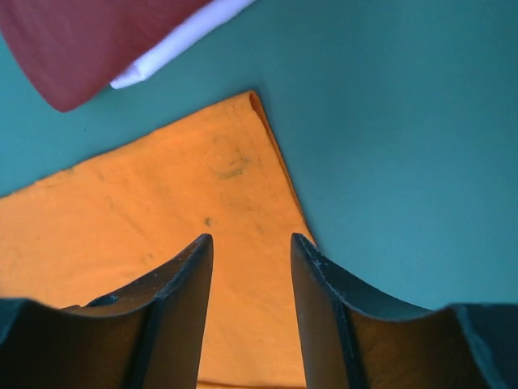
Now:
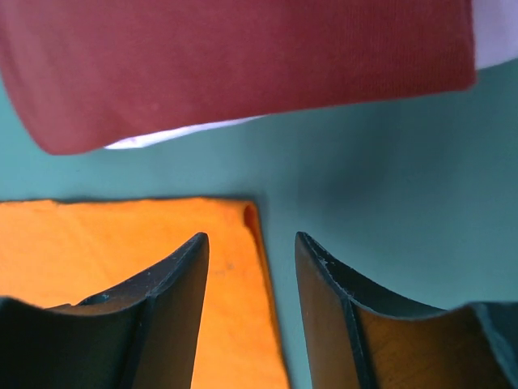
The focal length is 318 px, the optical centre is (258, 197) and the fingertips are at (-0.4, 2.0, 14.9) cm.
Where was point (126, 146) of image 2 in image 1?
[133, 78]
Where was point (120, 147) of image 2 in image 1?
[128, 81]
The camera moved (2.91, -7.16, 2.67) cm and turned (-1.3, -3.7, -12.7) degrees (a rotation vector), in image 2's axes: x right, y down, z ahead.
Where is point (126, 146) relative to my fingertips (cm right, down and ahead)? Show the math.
Match in image 1: (133, 78)
Lens distortion: small
Without the rotation = (133, 78) rotated by (1.3, 3.7, 12.7) degrees = (184, 50)
Shift in y = 50 - 146 = -96 px
Pixels from centre = 50 - 197 = -147 px
Depth = (focal length · move down - pixels from centre · move ahead) / shift = (318 · (-7.16) - (-147) · 2.67) / (-96) = (-2276.88 - (-392.49)) / (-96) = -1884.39 / (-96) = 19.6 cm
Right of the camera = (x - centre x) · depth / focal length = (126 - 258) · 19.6 / 318 = -8.1 cm
Down from the camera = (y - centre y) · depth / focal length = (146 - 197) · 19.6 / 318 = -3.1 cm
From the fingertips = (right, down, depth) - fingertips = (-8.1, -3.1, 19.6) - (-0.4, 2.0, 14.9) = (-7.7, -5.1, 4.7) cm
Would closing now pinch that exact spot? no
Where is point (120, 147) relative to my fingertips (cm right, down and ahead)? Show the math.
Match in image 1: (128, 81)
Lens distortion: small
Without the rotation = (128, 81) rotated by (1.3, 3.7, 12.7) degrees = (179, 52)
Shift in y = 52 - 147 = -95 px
Pixels from centre = 52 - 197 = -145 px
Depth = (focal length · move down - pixels from centre · move ahead) / shift = (318 · (-7.16) - (-145) · 2.67) / (-95) = (-2276.88 - (-387.15)) / (-95) = -1889.73 / (-95) = 19.9 cm
Right of the camera = (x - centre x) · depth / focal length = (120 - 258) · 19.9 / 318 = -8.6 cm
Down from the camera = (y - centre y) · depth / focal length = (147 - 197) · 19.9 / 318 = -3.1 cm
From the fingertips = (right, down, depth) - fingertips = (-8.6, -3.1, 19.9) - (-0.4, 2.0, 14.9) = (-8.2, -5.1, 5.0) cm
Would closing now pinch that exact spot? no
